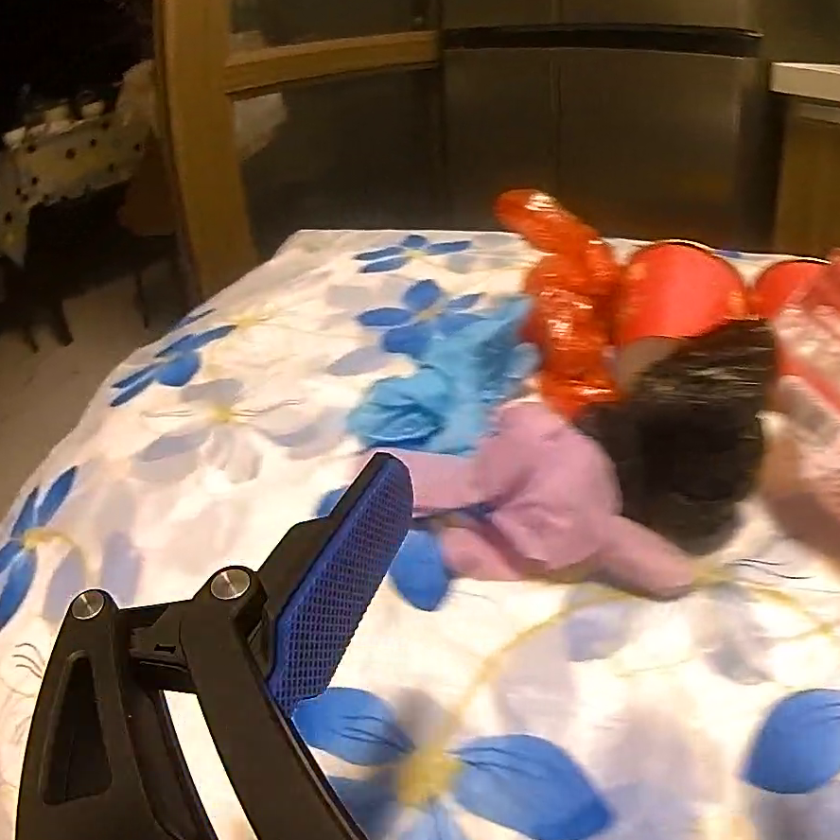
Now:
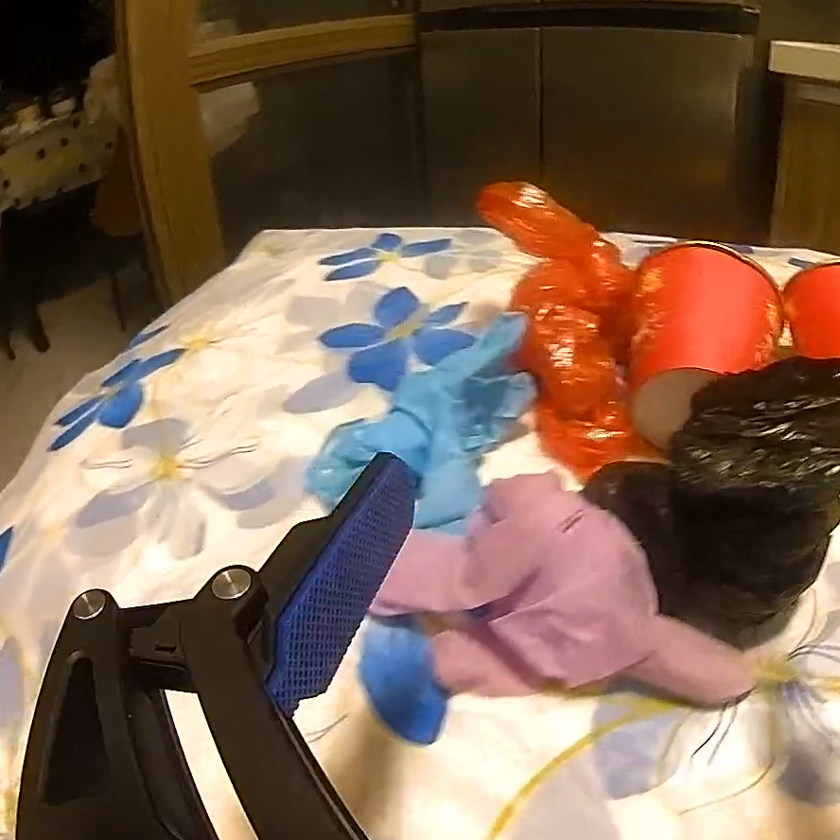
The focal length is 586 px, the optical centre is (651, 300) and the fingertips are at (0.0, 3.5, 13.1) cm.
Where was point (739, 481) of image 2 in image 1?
[677, 401]
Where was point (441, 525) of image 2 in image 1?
[457, 452]
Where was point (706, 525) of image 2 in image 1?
[662, 446]
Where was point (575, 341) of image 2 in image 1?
[572, 319]
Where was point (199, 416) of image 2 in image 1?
[251, 377]
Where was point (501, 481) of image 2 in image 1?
[504, 410]
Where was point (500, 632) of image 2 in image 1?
[495, 522]
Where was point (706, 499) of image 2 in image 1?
[661, 423]
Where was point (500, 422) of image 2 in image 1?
[509, 381]
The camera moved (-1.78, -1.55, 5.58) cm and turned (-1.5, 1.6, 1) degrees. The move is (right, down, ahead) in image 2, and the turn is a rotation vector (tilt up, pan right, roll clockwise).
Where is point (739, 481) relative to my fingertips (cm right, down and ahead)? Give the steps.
Match in image 1: (677, 401)
Lens distortion: small
With the camera's turn undone = (677, 401) rotated by (1.5, -1.6, -1) degrees = (662, 385)
Disparity in y = 385 - 481 = -96 px
Pixels from centre = 385 - 300 = 85 px
Depth = (focal length * move down - pixels from centre * move ahead) / disparity = (586 * (-1.55) - 85 * 5.58) / (-96) = (-908.3 - 474.3) / (-96) = -1382.6 / (-96) = 14.4 cm
Right of the camera: about 2.3 cm
Down from the camera: about 4.6 cm
Offset = (right, down, depth) - fingertips = (2.3, 4.6, 14.4) - (0.0, 3.5, 13.1) = (2.3, 1.1, 1.3) cm
Between the fingers? maybe
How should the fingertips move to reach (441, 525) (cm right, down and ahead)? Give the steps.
Match in image 1: (457, 452)
Lens distortion: too large to triangulate
Estimated depth: about 17.9 cm
Right of the camera: about -7.1 cm
Down from the camera: about 7.6 cm
Offset = (right, down, depth) - fingertips = (-7.1, 7.6, 17.9) - (0.0, 3.5, 13.1) = (-7.1, 4.1, 4.8) cm
Between the fingers? no
